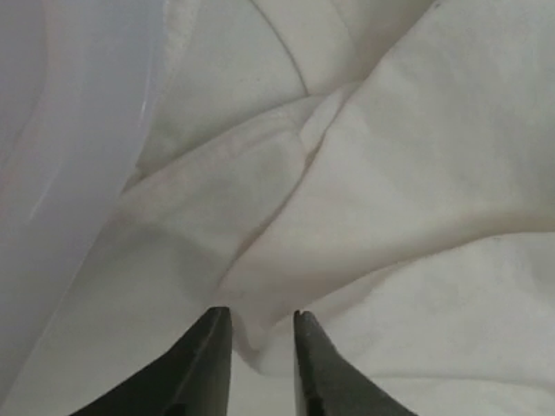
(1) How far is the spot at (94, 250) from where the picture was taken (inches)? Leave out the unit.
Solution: 6.9
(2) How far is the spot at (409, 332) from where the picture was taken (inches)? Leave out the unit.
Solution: 7.3
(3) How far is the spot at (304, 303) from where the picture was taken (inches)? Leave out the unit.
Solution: 7.4
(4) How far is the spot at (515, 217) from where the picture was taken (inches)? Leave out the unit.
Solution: 7.3
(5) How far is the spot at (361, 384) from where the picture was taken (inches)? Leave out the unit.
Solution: 3.6
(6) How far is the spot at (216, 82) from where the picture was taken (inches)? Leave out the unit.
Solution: 6.8
